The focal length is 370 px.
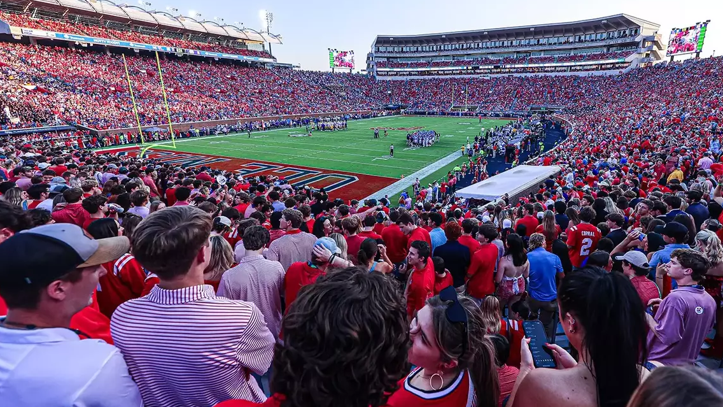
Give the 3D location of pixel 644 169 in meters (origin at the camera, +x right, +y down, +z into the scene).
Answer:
(10.76, -1.30, 12.63)

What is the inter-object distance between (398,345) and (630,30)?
8649 centimetres

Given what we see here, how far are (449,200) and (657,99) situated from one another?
34783 millimetres

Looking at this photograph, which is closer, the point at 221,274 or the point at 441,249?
the point at 221,274

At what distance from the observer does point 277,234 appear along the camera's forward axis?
6418mm

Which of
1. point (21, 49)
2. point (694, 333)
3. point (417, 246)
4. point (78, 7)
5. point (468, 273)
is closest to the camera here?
point (694, 333)

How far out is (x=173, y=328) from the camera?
2118mm

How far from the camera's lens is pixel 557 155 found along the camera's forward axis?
21898 millimetres

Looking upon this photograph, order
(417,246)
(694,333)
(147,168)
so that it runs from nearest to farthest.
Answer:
(694,333), (417,246), (147,168)

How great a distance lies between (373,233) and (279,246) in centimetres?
194

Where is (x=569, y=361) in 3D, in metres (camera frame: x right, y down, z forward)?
(1.19, 0.89, 1.97)

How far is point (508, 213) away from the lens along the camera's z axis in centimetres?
1045

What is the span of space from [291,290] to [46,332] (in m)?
2.55

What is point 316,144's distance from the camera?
114 feet

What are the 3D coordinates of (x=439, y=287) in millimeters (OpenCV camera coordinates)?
(1069, 1104, 4840)

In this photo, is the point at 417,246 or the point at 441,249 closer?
the point at 417,246

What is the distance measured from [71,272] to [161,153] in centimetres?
3198

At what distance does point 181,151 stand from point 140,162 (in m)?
12.5

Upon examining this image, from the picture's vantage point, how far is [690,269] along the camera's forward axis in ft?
10.00

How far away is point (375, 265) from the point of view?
4656 mm

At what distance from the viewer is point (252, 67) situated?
243ft

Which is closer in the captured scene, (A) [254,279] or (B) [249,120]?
(A) [254,279]

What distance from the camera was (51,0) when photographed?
53.6 meters
